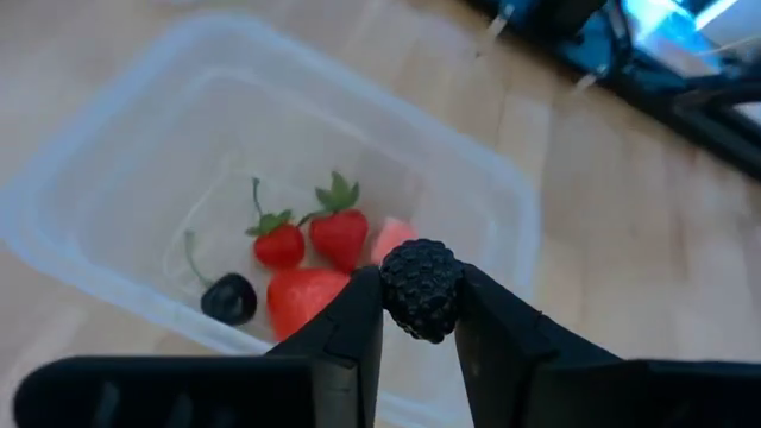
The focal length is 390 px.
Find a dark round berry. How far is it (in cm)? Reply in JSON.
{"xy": [421, 269], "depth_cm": 9.9}
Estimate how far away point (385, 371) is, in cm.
20.7
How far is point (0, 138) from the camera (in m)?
0.186
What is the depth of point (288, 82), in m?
0.183
